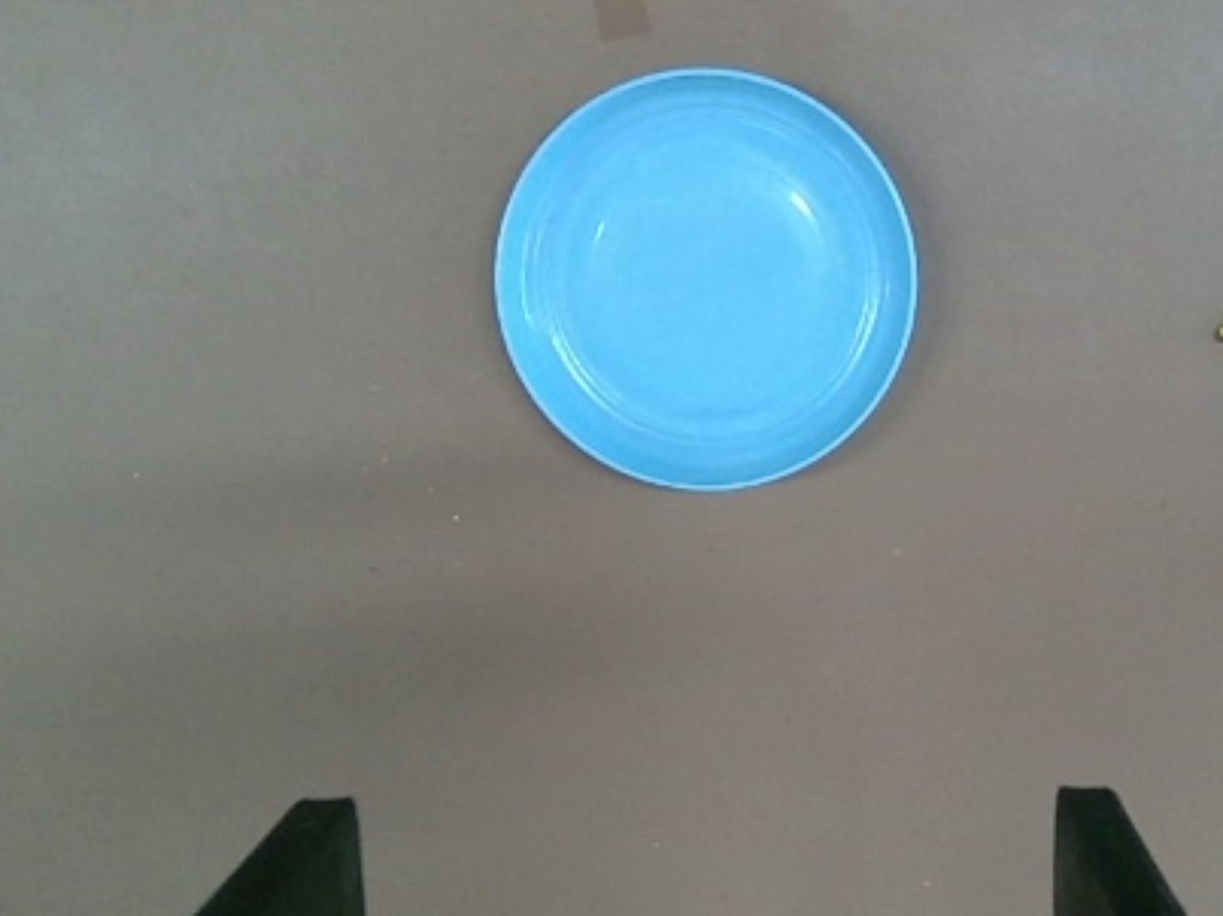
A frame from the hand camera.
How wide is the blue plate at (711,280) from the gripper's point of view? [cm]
20.1 centimetres
